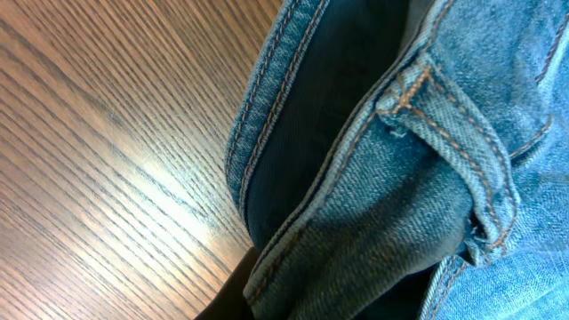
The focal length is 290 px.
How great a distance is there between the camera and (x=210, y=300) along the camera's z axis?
0.586ft

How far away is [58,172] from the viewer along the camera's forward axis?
0.493 ft

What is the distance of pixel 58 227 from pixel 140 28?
0.121m

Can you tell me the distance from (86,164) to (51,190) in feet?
0.091

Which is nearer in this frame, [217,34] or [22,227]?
[217,34]

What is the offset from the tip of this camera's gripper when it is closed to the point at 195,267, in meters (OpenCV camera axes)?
(-0.052, 0.029, 0.075)

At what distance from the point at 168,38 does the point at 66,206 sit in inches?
4.30

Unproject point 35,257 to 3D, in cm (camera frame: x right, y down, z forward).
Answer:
(-14.8, 5.7, 16.9)

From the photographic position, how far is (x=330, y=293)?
0.064 m

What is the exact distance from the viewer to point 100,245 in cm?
16.6

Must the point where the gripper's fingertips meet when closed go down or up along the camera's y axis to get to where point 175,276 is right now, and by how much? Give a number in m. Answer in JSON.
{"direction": "down", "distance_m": 0.036}

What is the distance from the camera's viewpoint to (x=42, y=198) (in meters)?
0.156

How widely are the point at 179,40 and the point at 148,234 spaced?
0.106 metres

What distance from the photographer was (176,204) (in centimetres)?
15.6

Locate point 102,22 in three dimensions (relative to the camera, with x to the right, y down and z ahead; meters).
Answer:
(-0.080, -0.061, 0.126)

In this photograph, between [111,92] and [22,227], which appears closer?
[111,92]

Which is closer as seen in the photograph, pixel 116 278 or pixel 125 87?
pixel 125 87

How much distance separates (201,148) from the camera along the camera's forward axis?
145 mm

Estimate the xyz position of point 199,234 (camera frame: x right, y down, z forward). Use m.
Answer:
(-0.048, 0.041, 0.162)

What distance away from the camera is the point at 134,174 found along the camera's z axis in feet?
0.493

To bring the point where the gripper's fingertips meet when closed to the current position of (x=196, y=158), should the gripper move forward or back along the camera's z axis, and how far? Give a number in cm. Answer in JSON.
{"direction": "forward", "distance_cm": 5.1}

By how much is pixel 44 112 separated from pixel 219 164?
0.289ft

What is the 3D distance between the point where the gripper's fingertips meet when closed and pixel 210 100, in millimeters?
82

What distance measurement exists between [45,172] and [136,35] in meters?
0.089

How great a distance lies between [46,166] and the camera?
0.489 ft
